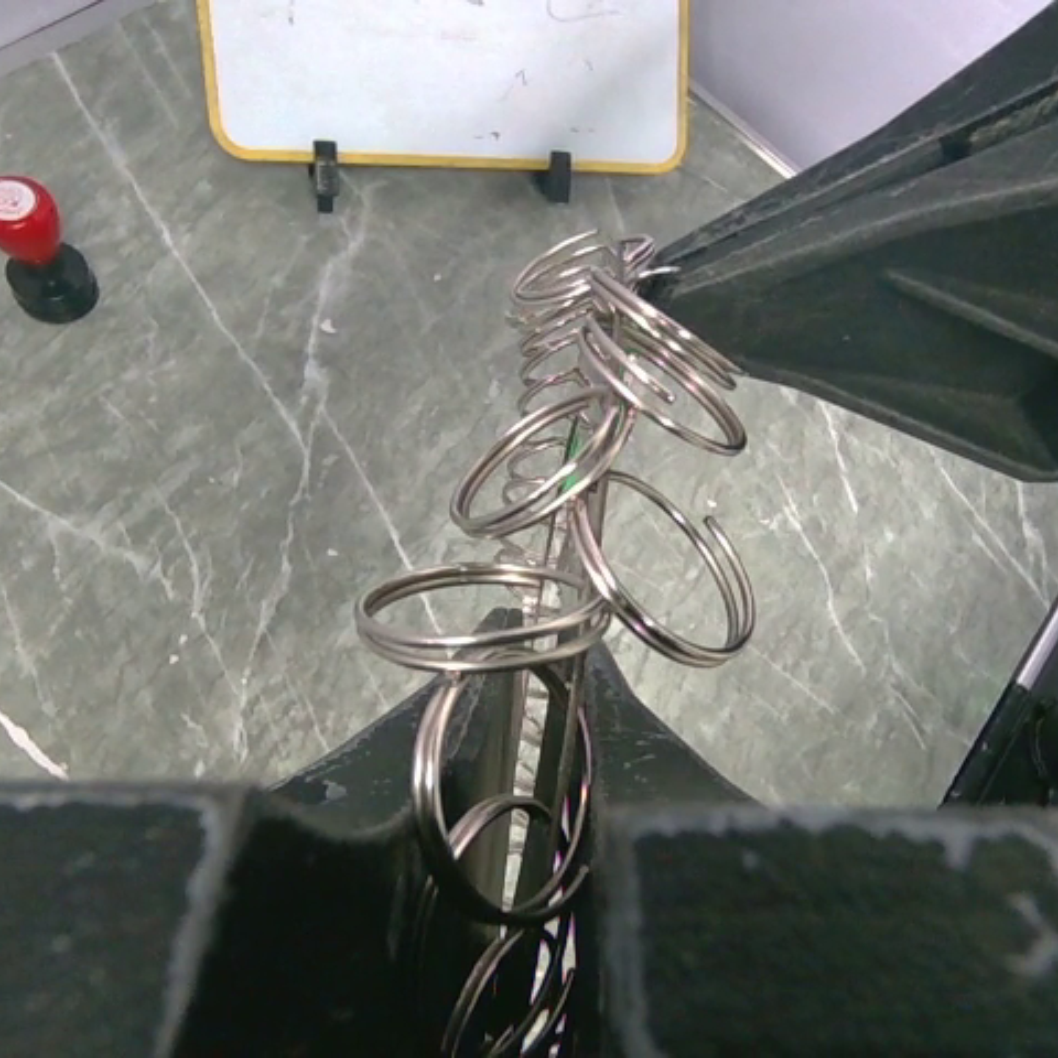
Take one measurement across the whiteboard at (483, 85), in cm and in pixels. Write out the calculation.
Physical size ≈ 29.9 cm
Opposite edges: (208, 85), (686, 85)
Size in pixels = 686 − 208 = 478 px
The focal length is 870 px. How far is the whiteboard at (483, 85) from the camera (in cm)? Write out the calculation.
Depth = focal length × physical size / size in pixels = 870 × 29.9 / 478 = 54.4 cm
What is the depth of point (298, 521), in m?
0.464
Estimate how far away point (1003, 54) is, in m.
0.123
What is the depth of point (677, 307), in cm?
12.9
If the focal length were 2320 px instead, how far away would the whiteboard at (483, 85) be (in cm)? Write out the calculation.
Depth = focal length × physical size / size in pixels = 2320 × 29.9 / 478 = 145.1 cm
